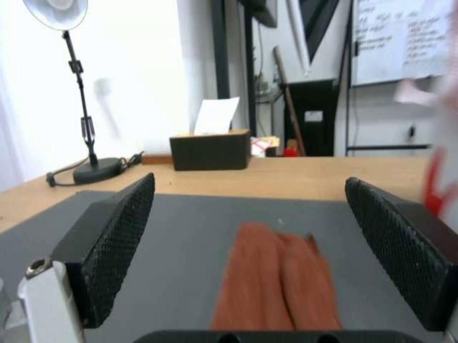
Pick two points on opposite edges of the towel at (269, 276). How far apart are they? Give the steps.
Physical size ≈ 12.5 cm
Edge pixels: (223, 276), (330, 276)
Apparent size = 330 - 223 = 107 px
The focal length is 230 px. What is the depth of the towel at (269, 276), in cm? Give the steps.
Distance = focal length × physical size / apparent size = 230 × 12.5 / 107 = 26.9 cm
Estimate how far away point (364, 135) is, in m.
2.84
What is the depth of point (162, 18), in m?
0.76
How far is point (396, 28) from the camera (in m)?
2.34
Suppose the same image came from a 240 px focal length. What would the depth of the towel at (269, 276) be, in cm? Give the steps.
Distance = focal length × physical size / apparent size = 240 × 12.5 / 107 = 28.0 cm
